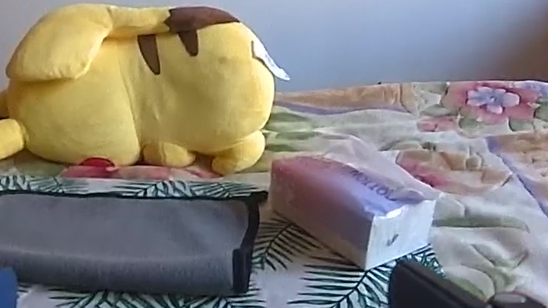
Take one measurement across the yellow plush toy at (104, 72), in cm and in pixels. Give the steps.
Physical size ≈ 20.8 cm
Edge pixels: (104, 5), (104, 158)
Size in the image = 158 - 5 = 153 px
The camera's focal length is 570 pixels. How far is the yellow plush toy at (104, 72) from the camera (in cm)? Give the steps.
Distance = focal length · physical size / size in the image = 570 · 20.8 / 153 = 77.5 cm
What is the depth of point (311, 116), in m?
0.924
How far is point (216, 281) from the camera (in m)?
0.425
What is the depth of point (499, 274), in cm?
46.4
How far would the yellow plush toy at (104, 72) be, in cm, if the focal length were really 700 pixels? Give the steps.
Distance = focal length · physical size / size in the image = 700 · 20.8 / 153 = 95.2 cm
